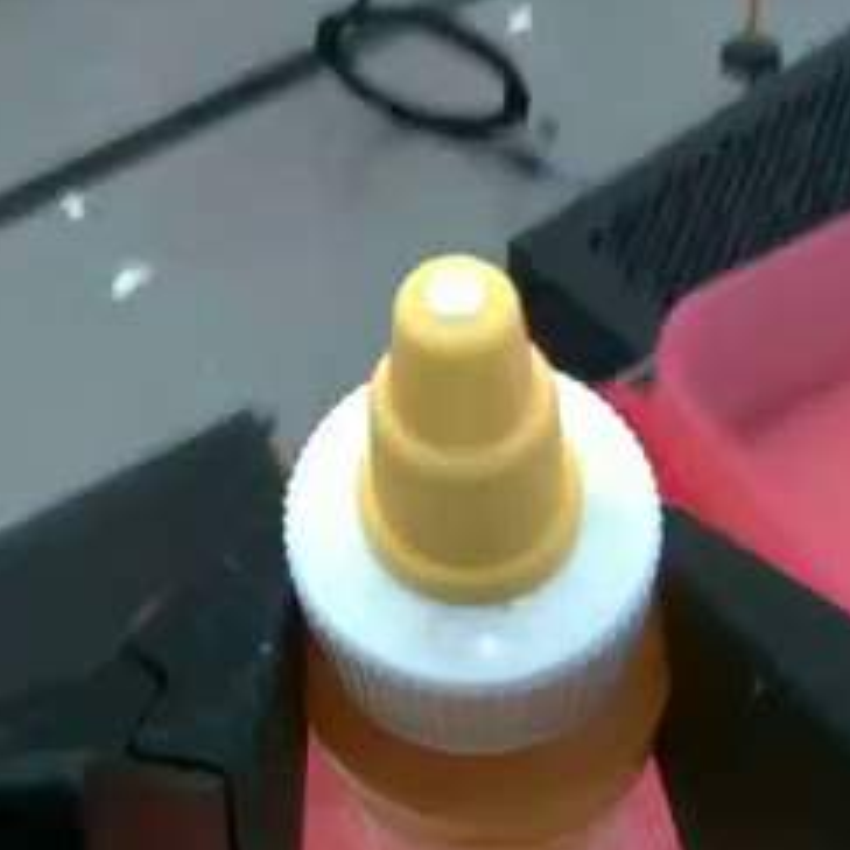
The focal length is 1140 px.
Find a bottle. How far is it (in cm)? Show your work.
Pixel: (470, 491)
Edges: (300, 602), (653, 587)
Span in pixels = √((653 − 300)² + (602 − 587)²) = 353 px
Real span ≈ 2.6 cm
Depth = focal length × real span / span in pixels = 1140 × 2.6 / 353 = 8.4 cm
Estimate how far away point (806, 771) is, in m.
0.068
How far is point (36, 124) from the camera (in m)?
1.613
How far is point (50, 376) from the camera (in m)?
1.340
